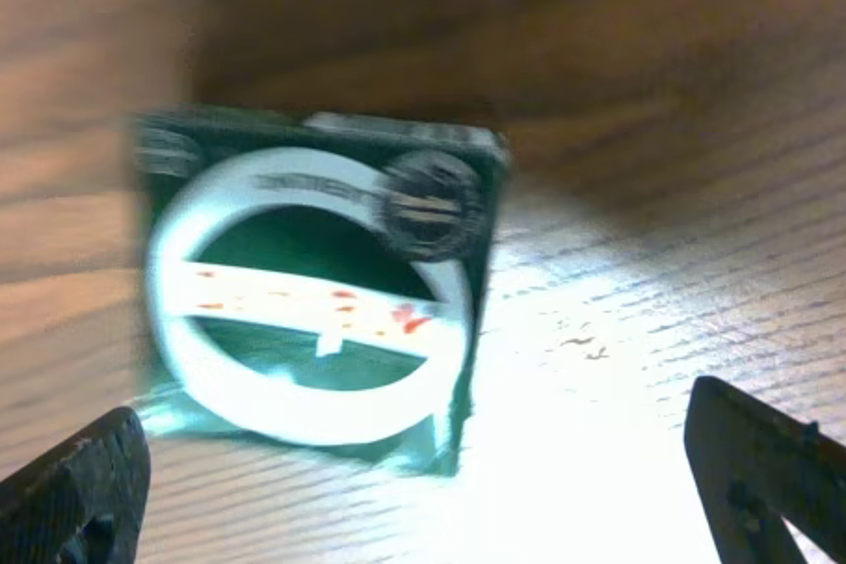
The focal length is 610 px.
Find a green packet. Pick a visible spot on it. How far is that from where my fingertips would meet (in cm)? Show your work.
Where the fingertips would meet: at (395, 448), depth ≈ 9.5 cm
Green packet: at (320, 213), depth ≈ 10.0 cm
Ahead = object depth - fingertip depth = 10.0 - 9.5 = 0.5 cm
Right of the fingertips ≈ -1.2 cm
Down from the fingertips ≈ -3.7 cm
Total distance = √(ahead² + right² + down²) = √(0.5² + (-1.2)² + (-3.7)²) = 3.9 cm
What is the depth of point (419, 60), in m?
0.115
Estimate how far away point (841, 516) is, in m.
0.062
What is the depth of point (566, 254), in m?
0.121
